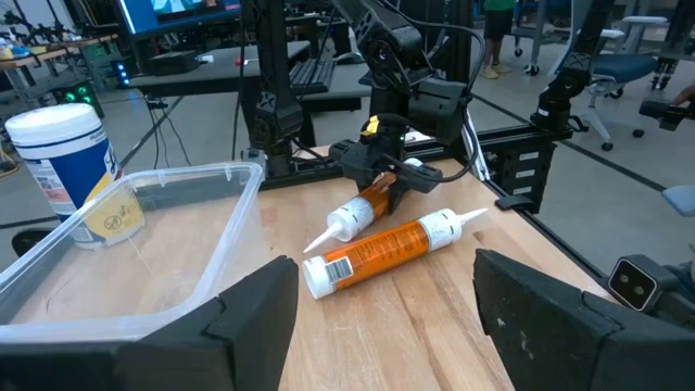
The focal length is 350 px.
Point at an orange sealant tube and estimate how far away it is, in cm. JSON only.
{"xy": [337, 269], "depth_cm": 41.8}
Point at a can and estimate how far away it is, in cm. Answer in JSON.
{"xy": [61, 142], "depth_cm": 47.8}
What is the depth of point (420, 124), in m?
0.468
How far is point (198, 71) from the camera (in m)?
1.110
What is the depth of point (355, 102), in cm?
103.4
